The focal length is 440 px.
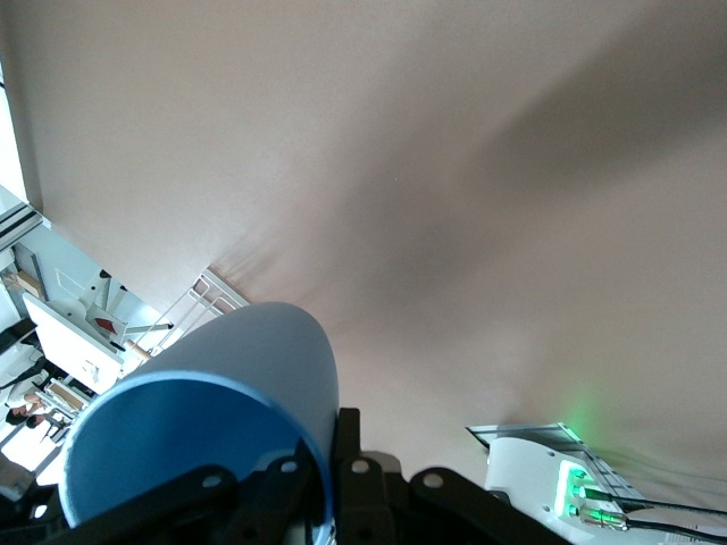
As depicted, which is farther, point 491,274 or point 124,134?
point 124,134

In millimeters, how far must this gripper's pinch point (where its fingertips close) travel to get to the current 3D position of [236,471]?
57

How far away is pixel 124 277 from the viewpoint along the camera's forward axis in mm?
1025

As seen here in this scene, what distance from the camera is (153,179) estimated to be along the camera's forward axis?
2.165 feet

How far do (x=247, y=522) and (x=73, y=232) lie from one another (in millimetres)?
1092

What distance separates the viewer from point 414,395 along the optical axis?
30.57 inches

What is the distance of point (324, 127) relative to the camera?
0.441 metres

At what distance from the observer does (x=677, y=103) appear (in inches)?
11.39

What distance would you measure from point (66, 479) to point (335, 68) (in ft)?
1.189

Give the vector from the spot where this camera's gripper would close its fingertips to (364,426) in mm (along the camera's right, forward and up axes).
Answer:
(5, 841, -288)

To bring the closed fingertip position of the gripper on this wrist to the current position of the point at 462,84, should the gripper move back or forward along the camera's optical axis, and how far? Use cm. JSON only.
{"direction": "forward", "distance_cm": 18.3}

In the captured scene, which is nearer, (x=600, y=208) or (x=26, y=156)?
(x=600, y=208)

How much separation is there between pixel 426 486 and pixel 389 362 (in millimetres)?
632

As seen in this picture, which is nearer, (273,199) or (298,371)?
(298,371)

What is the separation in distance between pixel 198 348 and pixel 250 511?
5.8 cm

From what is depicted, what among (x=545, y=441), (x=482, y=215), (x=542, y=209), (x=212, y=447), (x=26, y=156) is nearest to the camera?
(x=212, y=447)

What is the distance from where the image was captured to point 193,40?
0.438m

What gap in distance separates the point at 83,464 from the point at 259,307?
8.6cm

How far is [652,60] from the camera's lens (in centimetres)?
27.9

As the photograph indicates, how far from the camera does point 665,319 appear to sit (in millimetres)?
416

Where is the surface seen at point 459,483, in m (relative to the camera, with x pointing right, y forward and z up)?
(0.023, 0.109, -0.052)

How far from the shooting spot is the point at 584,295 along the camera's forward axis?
0.441 m

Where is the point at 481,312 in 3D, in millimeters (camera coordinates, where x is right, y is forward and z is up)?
(139, 533, -47)

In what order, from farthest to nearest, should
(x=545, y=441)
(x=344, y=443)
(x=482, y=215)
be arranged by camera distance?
(x=545, y=441) → (x=482, y=215) → (x=344, y=443)

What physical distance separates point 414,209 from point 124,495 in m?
0.371

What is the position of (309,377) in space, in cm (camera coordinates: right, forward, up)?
(-1.9, 14.8, -3.5)

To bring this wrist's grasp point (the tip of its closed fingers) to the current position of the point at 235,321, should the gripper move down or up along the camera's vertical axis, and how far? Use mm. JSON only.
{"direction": "up", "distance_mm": 42}
